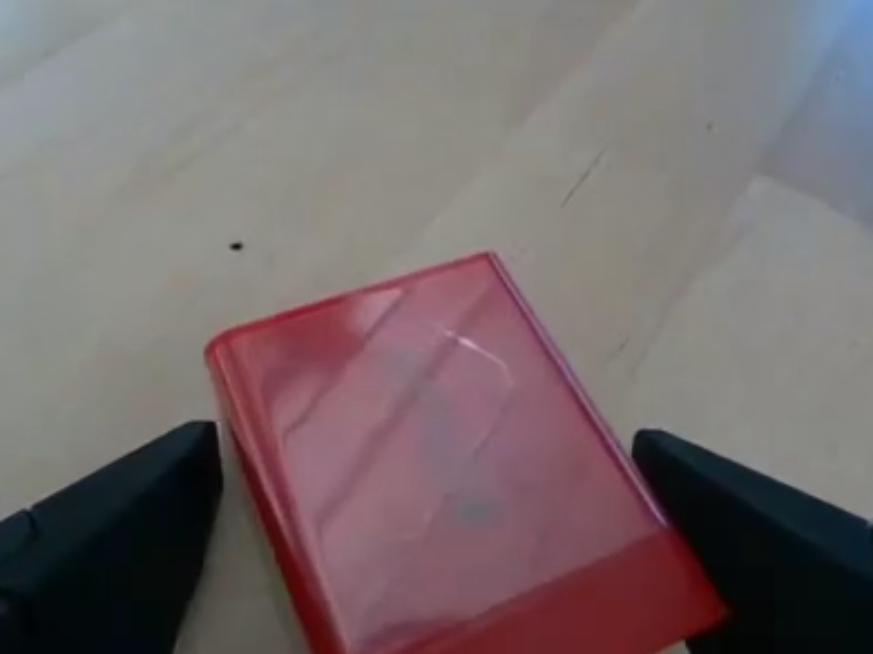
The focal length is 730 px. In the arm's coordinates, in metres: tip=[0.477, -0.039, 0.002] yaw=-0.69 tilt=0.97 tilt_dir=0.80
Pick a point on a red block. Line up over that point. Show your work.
Red block: at (447, 478)
Going straight down, the gripper lands at: (419, 457)
Error right in the picture ~ -0.001 m
Error up in the picture ~ -0.013 m
Picture right, in the arm's axes = (cos(yaw), sin(yaw)) = (cos(-0.69), sin(-0.69)) = (0.771, -0.637)
Picture up, in the arm's axes = (-sin(yaw), cos(yaw)) = (0.637, 0.771)
Move = error right * picture right + error up * picture up = -0.001 * (0.771, -0.637) + (-0.013) * (0.637, 0.771) = (-0.009, -0.009) m
Target = tip + move = (0.477, -0.039) + (-0.009, -0.009) = (0.468, -0.048) m
Length of the move = sqrt((-0.009)**2 + (-0.009)**2) = 0.013 m
Lined up to begin with (within 0.02 m)? 0.013 < 0.02, so yes
